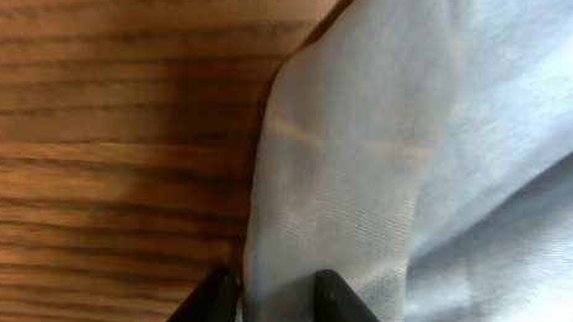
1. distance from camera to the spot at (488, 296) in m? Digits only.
0.100
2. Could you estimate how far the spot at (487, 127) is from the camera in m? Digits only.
0.092
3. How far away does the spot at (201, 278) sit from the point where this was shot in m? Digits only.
0.102
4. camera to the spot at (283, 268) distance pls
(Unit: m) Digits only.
0.093
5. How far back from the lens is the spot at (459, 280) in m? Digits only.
0.100
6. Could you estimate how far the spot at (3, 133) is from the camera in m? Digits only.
0.091
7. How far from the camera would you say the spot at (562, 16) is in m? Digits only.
0.086
